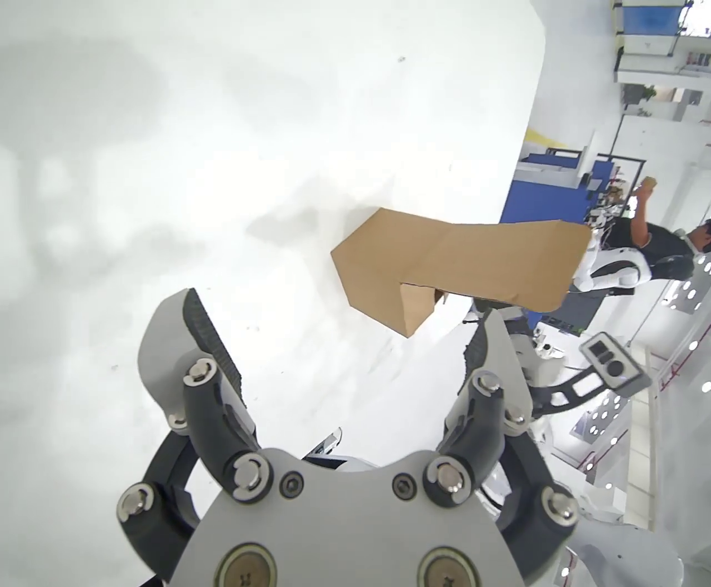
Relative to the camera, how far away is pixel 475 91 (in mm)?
320

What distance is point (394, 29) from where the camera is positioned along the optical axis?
0.202m

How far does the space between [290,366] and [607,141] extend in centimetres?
813.8

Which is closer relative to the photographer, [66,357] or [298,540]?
[298,540]

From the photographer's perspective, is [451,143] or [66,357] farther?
[451,143]

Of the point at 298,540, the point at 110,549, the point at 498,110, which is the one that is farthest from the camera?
the point at 498,110

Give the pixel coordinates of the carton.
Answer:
(445, 268)

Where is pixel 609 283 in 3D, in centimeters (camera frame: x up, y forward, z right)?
(13.2, 183.3, 192.6)

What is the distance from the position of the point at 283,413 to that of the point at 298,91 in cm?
29.3

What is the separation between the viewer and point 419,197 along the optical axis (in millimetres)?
323

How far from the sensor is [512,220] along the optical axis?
101.8cm

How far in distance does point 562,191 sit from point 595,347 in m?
0.872

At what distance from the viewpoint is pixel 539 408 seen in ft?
0.926

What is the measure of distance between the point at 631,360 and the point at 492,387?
0.303 m

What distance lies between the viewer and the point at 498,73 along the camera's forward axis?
13.49 inches

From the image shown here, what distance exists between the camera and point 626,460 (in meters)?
5.289

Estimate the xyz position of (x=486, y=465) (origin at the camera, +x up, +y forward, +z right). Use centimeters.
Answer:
(-4.0, 6.3, 3.4)

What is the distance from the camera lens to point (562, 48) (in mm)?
2391
